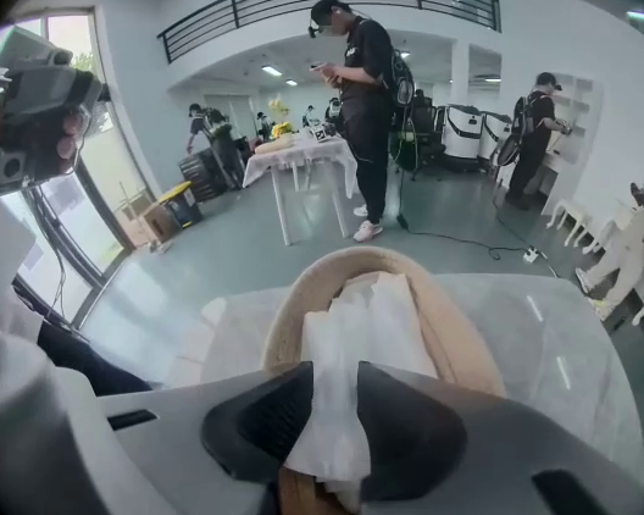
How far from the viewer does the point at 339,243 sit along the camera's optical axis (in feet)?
5.08

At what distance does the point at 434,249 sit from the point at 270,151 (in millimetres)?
1392

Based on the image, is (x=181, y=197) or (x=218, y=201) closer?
(x=181, y=197)

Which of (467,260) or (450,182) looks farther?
(450,182)

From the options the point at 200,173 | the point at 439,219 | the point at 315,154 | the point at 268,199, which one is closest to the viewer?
the point at 315,154

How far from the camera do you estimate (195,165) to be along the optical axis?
8.909 feet

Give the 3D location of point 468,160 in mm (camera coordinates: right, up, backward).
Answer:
(2367, 1654, -2340)

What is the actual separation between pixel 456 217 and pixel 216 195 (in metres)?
3.69

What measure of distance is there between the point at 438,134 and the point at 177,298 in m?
3.94

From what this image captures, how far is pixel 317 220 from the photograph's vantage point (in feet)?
6.10

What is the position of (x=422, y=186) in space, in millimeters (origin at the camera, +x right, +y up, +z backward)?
(1299, 958, -2151)

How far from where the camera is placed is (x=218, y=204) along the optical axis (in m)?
2.79

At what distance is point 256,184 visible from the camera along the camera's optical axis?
308.4 cm

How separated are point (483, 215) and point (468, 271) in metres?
0.98

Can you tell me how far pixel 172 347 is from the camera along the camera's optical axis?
1067 millimetres

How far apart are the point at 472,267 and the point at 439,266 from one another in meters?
0.27

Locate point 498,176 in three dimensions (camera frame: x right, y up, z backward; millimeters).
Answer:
(2795, 1384, -2126)

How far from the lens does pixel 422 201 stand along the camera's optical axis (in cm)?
186.3

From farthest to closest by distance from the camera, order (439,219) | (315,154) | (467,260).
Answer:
(439,219) → (467,260) → (315,154)

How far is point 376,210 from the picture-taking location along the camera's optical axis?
1.38 meters

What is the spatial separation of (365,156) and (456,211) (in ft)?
4.21

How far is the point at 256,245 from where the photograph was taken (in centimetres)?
173.1
